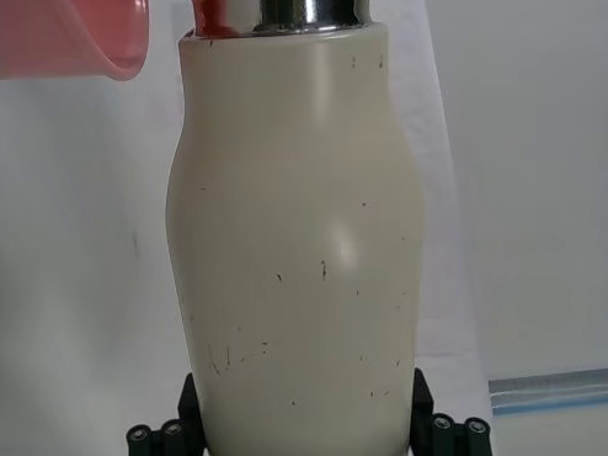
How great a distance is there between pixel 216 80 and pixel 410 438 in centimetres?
12.3

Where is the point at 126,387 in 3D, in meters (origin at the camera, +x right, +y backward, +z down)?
(-0.109, -0.293, 0.098)

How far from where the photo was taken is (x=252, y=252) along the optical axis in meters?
0.110

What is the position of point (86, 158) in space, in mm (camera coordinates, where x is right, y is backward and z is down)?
(-129, -282, -41)

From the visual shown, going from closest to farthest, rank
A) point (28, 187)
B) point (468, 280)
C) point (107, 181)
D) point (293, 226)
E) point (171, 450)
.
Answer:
point (293, 226)
point (171, 450)
point (28, 187)
point (107, 181)
point (468, 280)

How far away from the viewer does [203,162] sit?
0.109 m

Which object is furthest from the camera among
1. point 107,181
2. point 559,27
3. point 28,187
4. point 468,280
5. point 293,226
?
point 559,27

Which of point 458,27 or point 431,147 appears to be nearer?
point 431,147

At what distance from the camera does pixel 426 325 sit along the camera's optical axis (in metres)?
0.542

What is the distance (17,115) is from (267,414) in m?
0.178

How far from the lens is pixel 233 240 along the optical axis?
0.110 metres

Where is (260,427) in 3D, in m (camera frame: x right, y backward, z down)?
(-0.012, -0.134, 0.055)

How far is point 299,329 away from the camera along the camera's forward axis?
118 millimetres

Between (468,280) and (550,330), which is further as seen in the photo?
(550,330)

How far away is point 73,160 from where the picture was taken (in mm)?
263

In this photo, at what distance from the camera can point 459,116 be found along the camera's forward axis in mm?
758

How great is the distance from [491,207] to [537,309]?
0.171m

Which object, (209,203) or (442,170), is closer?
(209,203)

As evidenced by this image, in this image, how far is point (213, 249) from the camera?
0.113m

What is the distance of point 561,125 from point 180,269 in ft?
2.507

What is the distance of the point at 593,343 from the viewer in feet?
2.452

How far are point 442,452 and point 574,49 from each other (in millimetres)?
767

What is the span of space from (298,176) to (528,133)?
73.8cm
